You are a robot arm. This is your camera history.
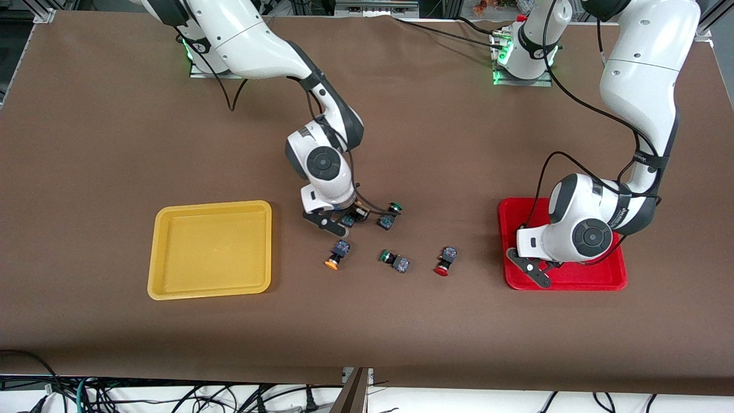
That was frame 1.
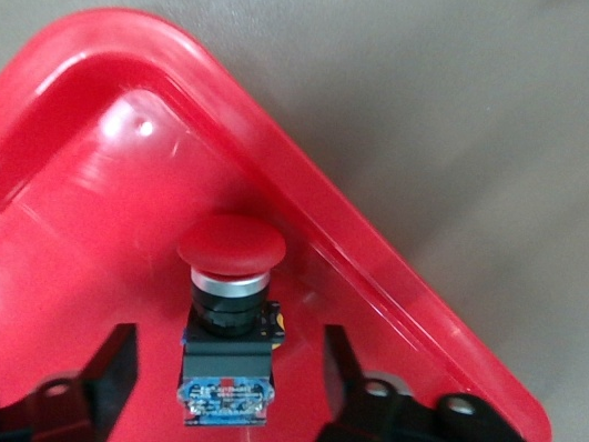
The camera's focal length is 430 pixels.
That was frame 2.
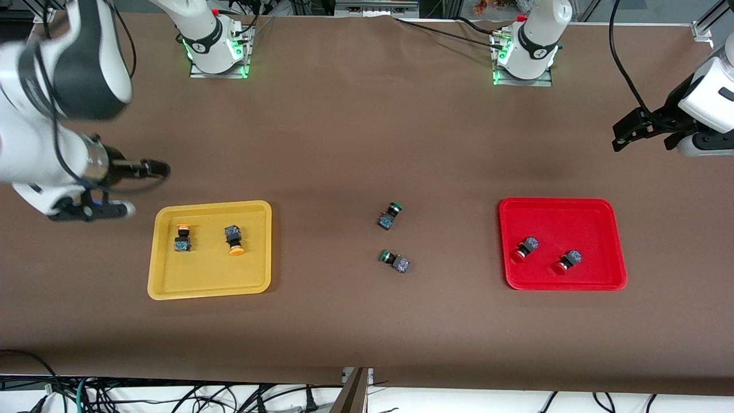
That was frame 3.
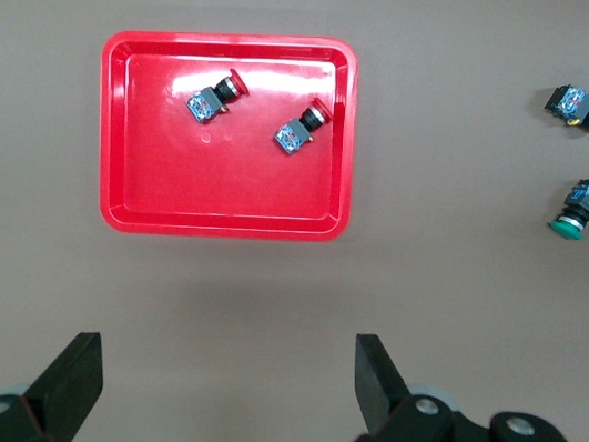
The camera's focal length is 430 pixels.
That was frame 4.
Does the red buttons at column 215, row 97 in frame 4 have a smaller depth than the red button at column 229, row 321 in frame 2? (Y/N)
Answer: N.
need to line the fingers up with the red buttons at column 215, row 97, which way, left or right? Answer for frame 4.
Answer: Left.
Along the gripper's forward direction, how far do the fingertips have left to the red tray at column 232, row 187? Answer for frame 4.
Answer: 43.1 centimetres.
